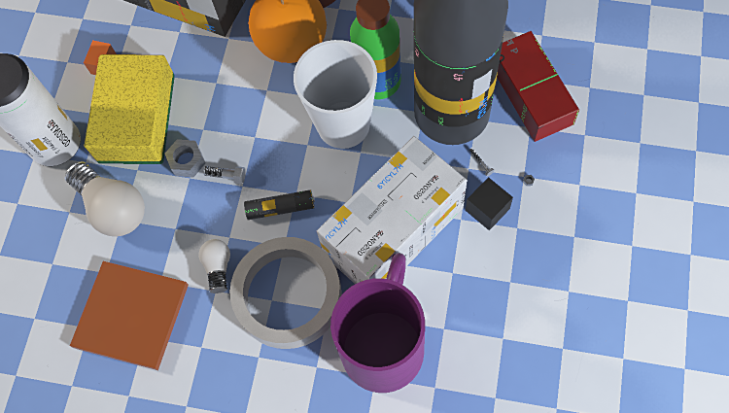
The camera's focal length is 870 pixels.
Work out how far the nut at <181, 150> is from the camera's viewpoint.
About 86.1 centimeters
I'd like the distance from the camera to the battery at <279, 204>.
About 82.5 centimeters
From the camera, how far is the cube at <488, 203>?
About 80.0 centimeters
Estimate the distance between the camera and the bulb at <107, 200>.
About 79.7 centimeters
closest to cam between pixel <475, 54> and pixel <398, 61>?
Pixel <475, 54>
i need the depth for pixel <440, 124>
About 82.1 centimeters
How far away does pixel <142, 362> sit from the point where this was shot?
About 78.5 centimeters
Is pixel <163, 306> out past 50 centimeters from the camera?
Yes
